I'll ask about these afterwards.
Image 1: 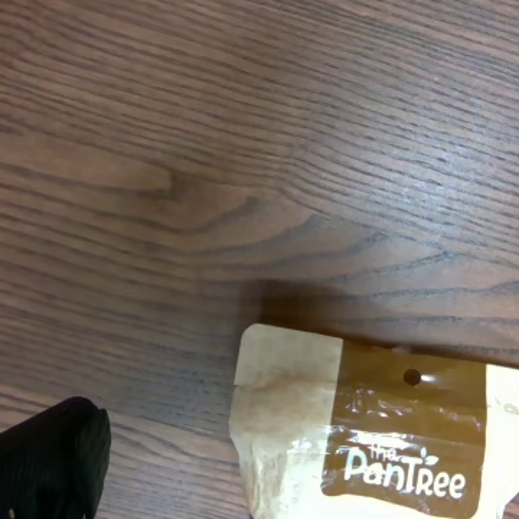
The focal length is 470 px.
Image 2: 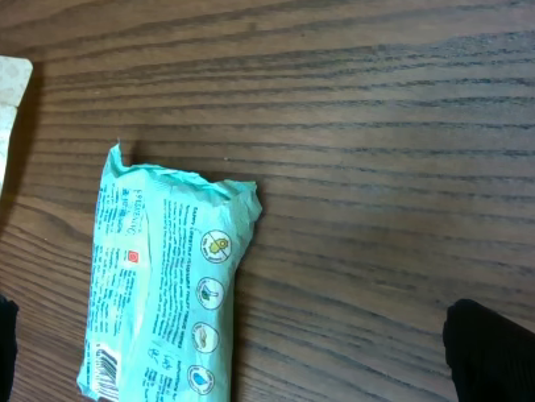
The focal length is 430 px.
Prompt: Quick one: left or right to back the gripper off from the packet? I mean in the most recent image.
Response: right

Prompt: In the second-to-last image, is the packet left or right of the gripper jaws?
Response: right

